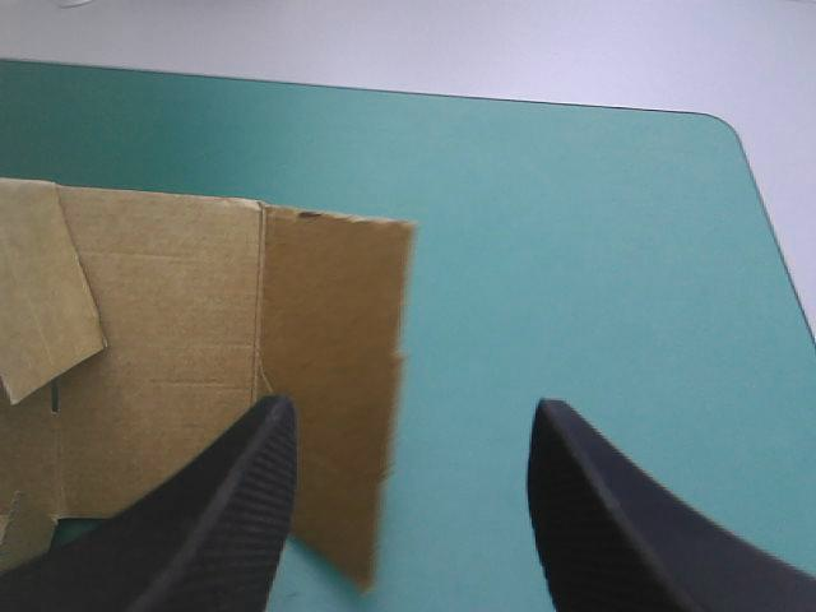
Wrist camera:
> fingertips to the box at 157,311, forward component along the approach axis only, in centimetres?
19.9 centimetres
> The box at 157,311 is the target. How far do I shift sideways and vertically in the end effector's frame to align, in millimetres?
132 millimetres to the left / 61 millimetres down
